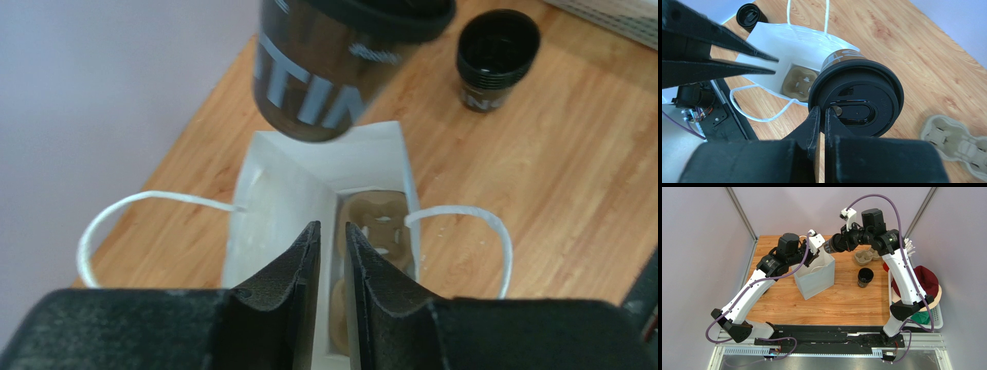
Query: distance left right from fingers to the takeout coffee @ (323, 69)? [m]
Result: 0.004 m to the left
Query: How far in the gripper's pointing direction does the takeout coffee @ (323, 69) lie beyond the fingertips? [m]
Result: approx. 0.043 m
